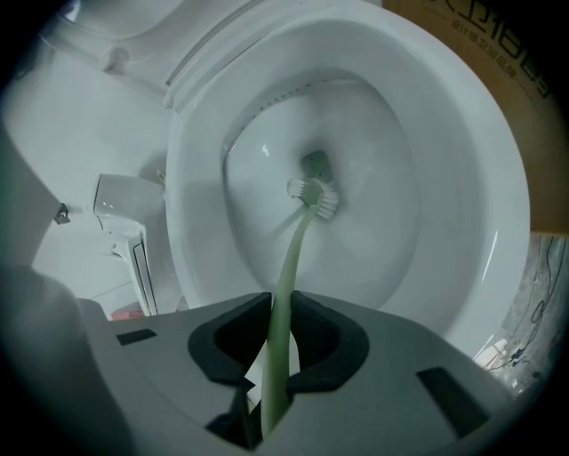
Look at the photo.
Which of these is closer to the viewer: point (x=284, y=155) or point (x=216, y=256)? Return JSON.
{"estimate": "point (x=216, y=256)"}
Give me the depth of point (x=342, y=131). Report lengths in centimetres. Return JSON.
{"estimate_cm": 21.5}
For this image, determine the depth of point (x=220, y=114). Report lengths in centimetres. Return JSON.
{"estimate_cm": 17.2}
